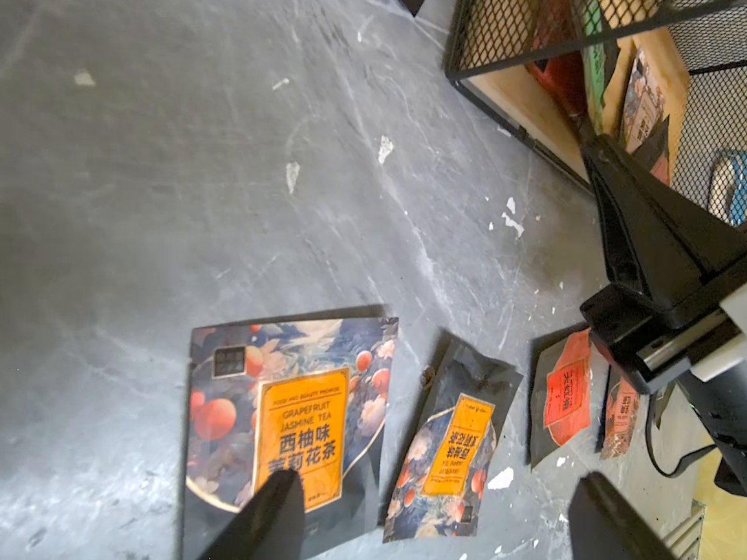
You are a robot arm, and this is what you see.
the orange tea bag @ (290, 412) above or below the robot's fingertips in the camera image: above
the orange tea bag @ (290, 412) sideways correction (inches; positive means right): -2
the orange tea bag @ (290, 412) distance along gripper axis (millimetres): 54
